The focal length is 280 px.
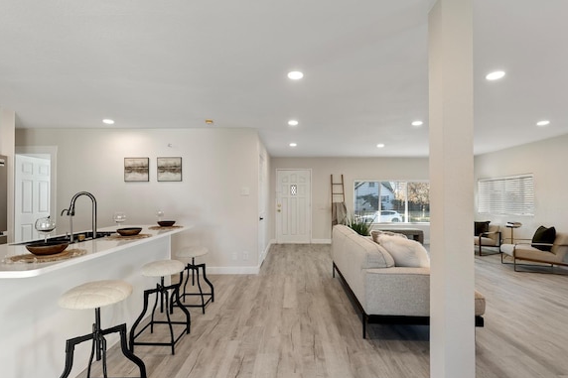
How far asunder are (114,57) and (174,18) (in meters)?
0.85

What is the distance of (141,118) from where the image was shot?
424 cm

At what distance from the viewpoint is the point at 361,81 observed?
286cm

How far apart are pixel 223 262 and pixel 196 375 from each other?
2774 millimetres

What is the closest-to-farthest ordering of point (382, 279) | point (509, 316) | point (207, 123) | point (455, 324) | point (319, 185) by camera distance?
1. point (455, 324)
2. point (382, 279)
3. point (509, 316)
4. point (207, 123)
5. point (319, 185)

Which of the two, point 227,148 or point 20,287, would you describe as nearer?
point 20,287

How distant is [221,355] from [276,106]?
2790 millimetres

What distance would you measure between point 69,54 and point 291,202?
6.10m

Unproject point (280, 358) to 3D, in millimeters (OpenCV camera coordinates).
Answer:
(-25, 1343, 2210)

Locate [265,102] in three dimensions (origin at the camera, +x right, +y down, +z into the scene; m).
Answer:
(-0.22, -1.05, 3.50)

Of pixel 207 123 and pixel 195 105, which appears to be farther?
pixel 207 123

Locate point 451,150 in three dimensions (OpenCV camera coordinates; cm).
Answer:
(95, -22, 159)

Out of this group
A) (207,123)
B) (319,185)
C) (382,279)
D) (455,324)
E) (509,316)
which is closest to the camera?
(455,324)

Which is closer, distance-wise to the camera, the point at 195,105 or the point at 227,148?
the point at 195,105

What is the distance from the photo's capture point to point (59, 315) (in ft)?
6.34

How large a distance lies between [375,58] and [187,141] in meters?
3.44

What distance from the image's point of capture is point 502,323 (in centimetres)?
279

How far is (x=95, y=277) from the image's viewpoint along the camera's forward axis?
2.30 m

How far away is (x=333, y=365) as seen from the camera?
83.0 inches

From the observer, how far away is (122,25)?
1.96m

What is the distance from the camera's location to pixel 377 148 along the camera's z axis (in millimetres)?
6525

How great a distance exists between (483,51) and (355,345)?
2.64 m

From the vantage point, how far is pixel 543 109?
12.0 ft
